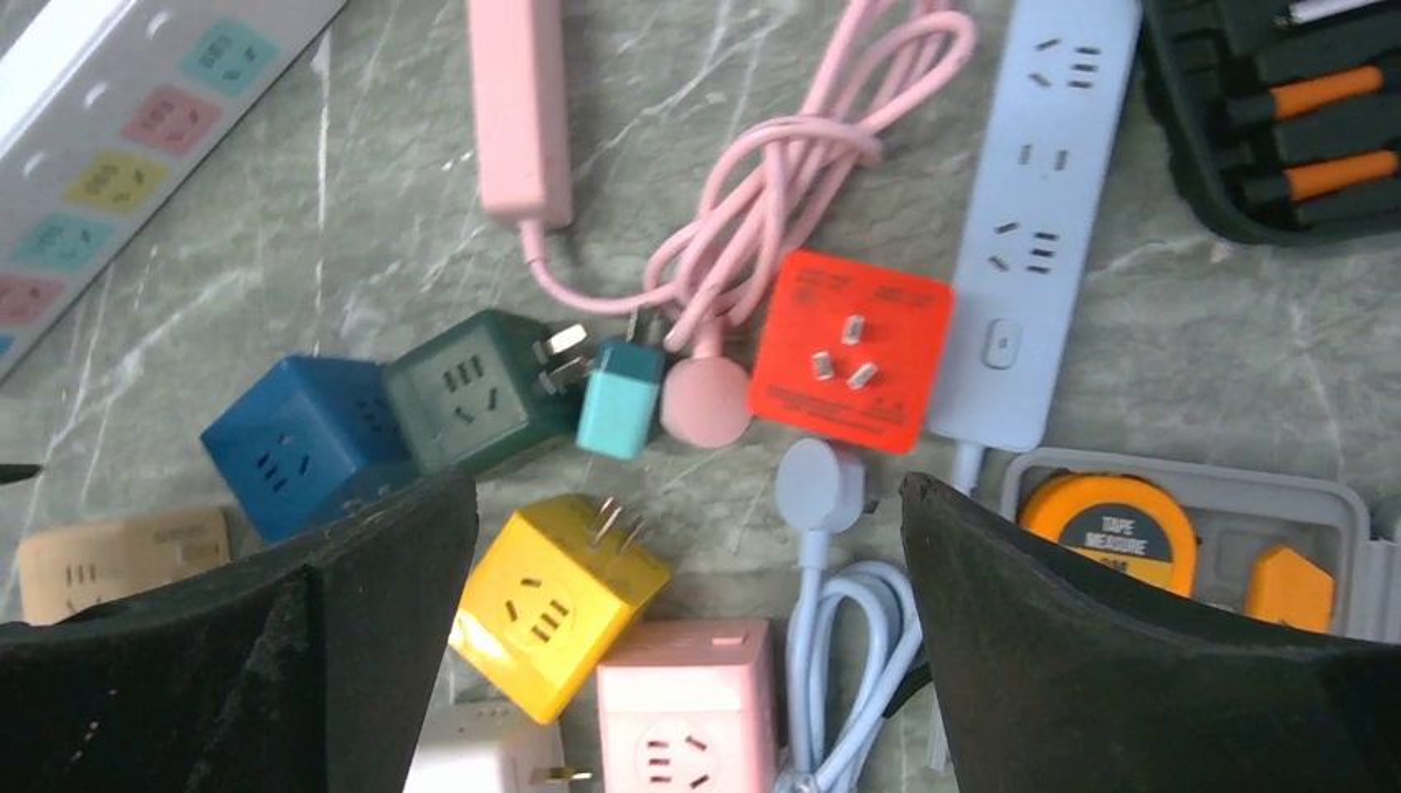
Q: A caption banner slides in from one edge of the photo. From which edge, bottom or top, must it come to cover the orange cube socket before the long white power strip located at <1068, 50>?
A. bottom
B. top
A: A
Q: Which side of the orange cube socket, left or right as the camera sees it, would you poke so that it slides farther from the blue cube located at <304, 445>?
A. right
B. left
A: B
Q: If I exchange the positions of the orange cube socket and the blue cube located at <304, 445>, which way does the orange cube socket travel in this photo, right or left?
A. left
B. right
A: A
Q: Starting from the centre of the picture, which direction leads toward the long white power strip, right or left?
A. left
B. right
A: B
